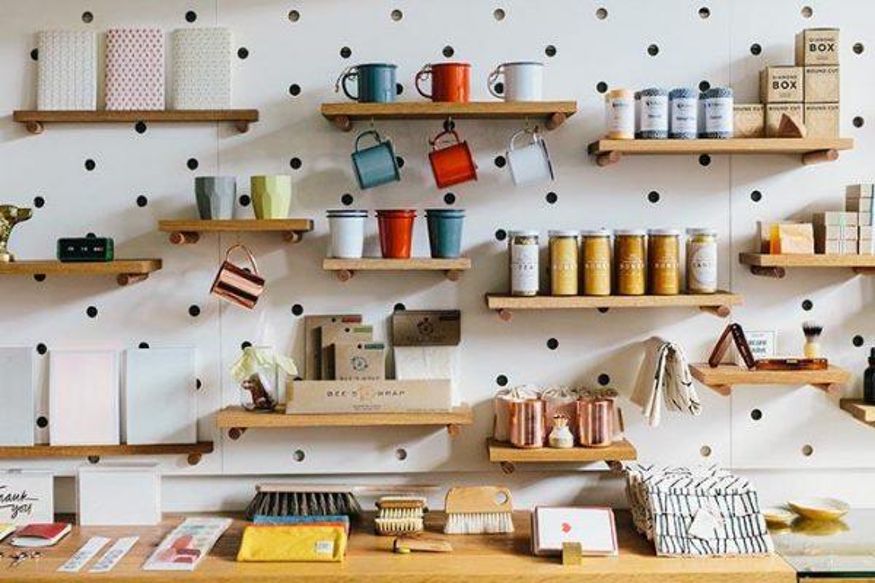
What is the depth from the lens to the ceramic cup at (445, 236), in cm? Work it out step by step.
Opposite edges: (445, 207), (445, 258)
True size parallel to the image plane ≈ 11.5 cm
Size in pixels = 258 - 207 = 51 px
Focal length ≈ 1100 px
Distance from the camera = focal length · true size / size in pixels = 1100 · 11.5 / 51 = 248.0 cm
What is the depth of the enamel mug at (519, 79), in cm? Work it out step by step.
Opposite edges: (487, 80), (544, 80)
True size parallel to the image plane ≈ 12.7 cm
Size in pixels = 544 - 487 = 57 px
Distance from the camera = focal length · true size / size in pixels = 1100 · 12.7 / 57 = 245.1 cm
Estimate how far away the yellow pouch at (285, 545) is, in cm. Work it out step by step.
Opposite edges: (240, 542), (347, 542)
True size parallel to the image plane ≈ 22.6 cm
Size in pixels = 347 - 240 = 107 px
Distance from the camera = focal length · true size / size in pixels = 1100 · 22.6 / 107 = 232.3 cm
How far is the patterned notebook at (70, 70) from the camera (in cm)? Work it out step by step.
Opposite edges: (67, 30), (67, 110)
True size parallel to the image plane ≈ 18.9 cm
Size in pixels = 110 - 30 = 80 px
Distance from the camera = focal length · true size / size in pixels = 1100 · 18.9 / 80 = 259.9 cm
